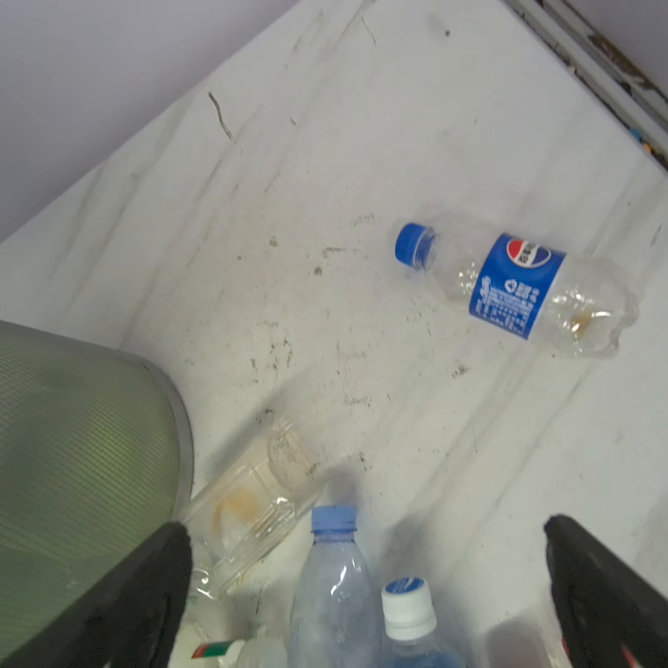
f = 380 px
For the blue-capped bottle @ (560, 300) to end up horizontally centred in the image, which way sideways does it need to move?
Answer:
left
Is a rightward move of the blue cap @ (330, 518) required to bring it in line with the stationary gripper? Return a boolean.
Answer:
true
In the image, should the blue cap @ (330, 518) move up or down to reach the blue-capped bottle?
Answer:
up
